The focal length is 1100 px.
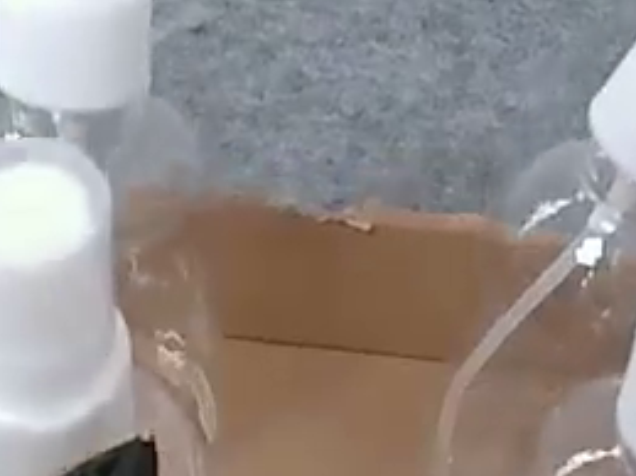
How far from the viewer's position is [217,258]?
0.239 metres

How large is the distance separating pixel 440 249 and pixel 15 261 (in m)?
0.128

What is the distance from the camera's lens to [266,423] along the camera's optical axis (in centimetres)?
24.6

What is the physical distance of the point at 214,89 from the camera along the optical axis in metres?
0.309

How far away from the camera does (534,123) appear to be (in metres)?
0.310

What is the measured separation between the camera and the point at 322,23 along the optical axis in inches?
12.93

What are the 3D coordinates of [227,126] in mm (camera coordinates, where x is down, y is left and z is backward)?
(-30, 25, -301)

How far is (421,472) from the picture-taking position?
0.790ft

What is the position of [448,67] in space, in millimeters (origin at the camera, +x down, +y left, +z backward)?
(-49, -37, -320)

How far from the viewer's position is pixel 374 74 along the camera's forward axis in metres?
0.317

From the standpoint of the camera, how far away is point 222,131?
30.0 cm

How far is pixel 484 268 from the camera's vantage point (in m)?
0.227

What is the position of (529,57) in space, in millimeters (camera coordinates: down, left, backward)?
(-52, -61, -325)

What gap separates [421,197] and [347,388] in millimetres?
64
